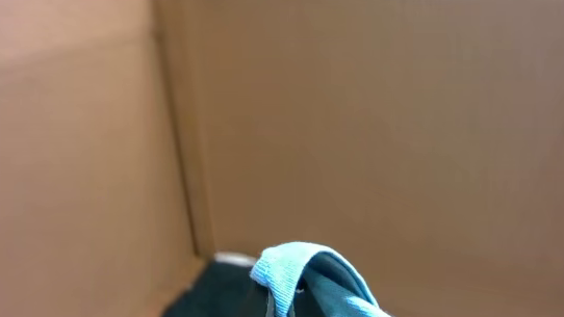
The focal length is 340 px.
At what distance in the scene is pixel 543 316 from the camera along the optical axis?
0.719 metres

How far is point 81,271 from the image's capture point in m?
0.633

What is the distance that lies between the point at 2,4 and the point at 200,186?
0.532 metres

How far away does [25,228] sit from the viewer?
0.515m

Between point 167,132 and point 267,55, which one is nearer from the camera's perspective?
point 267,55

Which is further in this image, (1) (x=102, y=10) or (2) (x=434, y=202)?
(2) (x=434, y=202)

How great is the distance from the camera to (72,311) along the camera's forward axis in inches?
24.78

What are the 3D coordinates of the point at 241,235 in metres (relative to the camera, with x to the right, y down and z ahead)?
(-0.108, 0.209, 0.907)

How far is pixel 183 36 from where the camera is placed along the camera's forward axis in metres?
0.679

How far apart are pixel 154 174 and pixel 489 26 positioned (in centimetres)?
70.4

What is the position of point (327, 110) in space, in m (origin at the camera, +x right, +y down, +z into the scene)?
(0.087, -0.091, 0.653)

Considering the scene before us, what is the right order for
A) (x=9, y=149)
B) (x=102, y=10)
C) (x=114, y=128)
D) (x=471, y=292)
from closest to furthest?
(x=9, y=149) → (x=102, y=10) → (x=114, y=128) → (x=471, y=292)

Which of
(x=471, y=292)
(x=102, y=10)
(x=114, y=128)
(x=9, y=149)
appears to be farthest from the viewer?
(x=471, y=292)

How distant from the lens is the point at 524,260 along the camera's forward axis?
670 millimetres

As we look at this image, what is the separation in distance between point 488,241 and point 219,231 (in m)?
0.647

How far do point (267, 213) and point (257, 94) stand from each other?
30.6 cm

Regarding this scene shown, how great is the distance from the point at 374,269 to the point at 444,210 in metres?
0.238

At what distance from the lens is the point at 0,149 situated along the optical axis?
0.462 m

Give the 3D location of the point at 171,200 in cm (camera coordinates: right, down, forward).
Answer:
(-28.4, 10.7, 86.2)

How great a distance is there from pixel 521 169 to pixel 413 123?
0.204 metres

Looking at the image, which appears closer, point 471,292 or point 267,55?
point 267,55

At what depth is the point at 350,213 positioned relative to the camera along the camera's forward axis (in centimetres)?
75.3

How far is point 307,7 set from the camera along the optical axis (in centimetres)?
57.6
